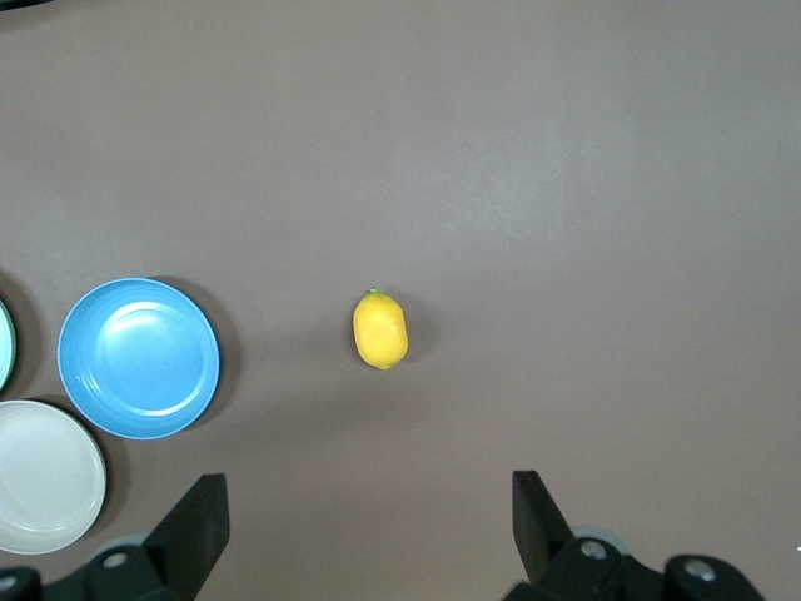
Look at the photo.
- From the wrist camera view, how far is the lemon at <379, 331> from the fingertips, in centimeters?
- 36.2 centimetres
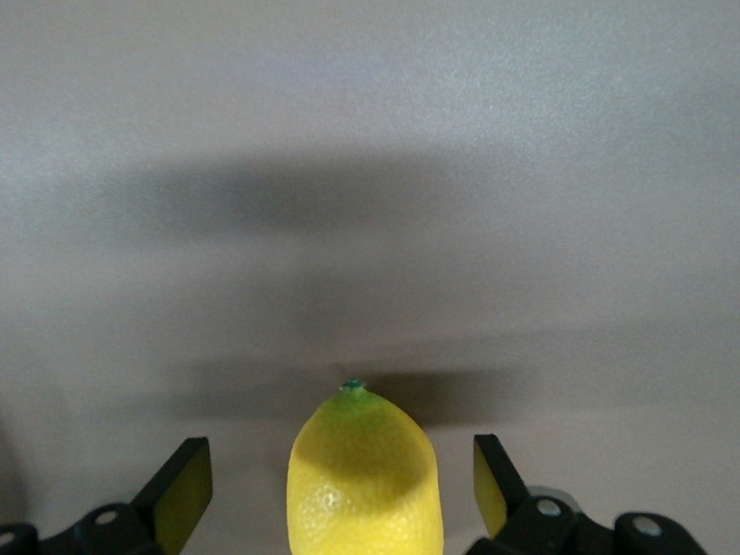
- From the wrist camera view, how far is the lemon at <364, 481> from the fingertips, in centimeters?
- 2.7 centimetres
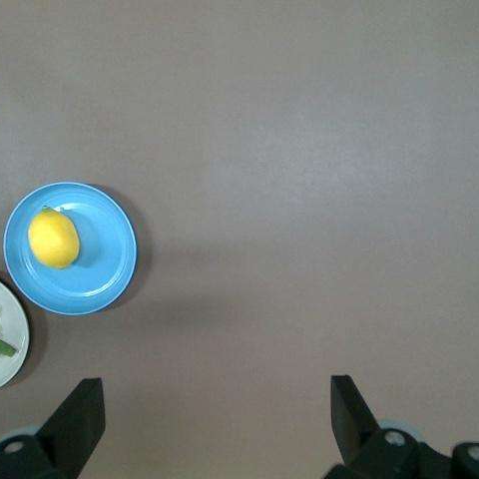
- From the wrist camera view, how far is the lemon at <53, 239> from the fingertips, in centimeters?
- 44.2 centimetres
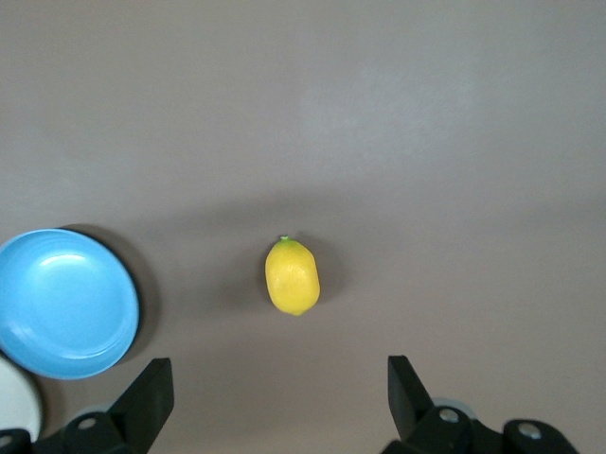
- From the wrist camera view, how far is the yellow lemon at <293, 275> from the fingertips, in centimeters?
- 22.8 centimetres
